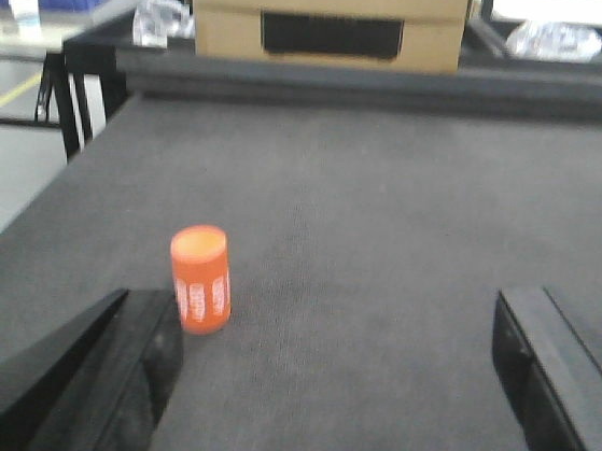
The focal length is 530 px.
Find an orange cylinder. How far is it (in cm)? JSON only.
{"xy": [199, 252], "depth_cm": 44.1}
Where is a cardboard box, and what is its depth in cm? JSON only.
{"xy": [379, 1], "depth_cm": 88.3}
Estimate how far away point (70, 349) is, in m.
0.09
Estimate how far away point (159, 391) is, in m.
0.10
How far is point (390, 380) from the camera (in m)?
0.44
